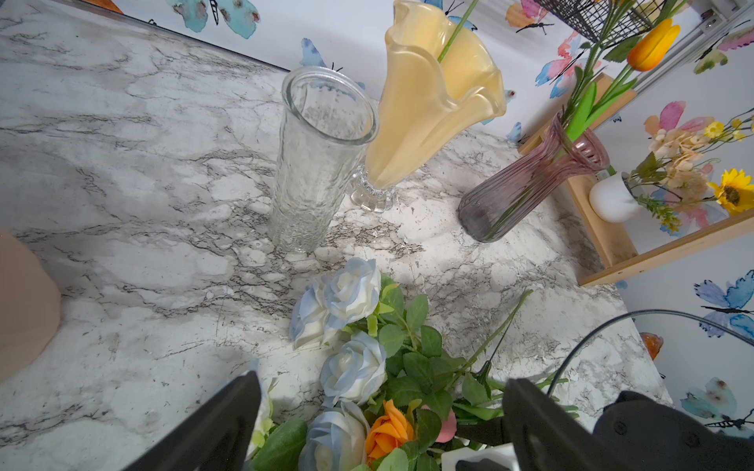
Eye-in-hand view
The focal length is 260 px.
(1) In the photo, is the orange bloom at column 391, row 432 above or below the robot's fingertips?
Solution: In the photo, the orange bloom at column 391, row 432 is below the robot's fingertips.
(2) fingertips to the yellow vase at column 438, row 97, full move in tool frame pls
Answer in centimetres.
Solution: The TCP reaches the yellow vase at column 438, row 97 after a tool-frame translation of 5.1 cm to the right, 8.8 cm up and 20.0 cm forward.
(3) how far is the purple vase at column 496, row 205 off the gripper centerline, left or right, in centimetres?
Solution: Roughly 18.7 cm to the right for the purple vase at column 496, row 205.
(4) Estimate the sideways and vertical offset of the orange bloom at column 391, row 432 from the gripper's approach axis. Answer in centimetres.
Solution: To line the gripper up with the orange bloom at column 391, row 432 in its own frame, it should move 0.9 cm to the right and 14.4 cm down.
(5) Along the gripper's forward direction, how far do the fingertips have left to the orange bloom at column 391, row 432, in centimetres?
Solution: 6.5 cm more.
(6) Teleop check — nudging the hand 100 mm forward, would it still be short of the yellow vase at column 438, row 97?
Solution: Yes
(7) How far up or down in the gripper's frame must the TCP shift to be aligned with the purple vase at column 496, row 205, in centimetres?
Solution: For the arm to point straight at the purple vase at column 496, row 205, its up/down shift in the gripper's own frame is 5.8 cm down.
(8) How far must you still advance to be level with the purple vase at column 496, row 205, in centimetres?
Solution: The purple vase at column 496, row 205: 34.3 cm.
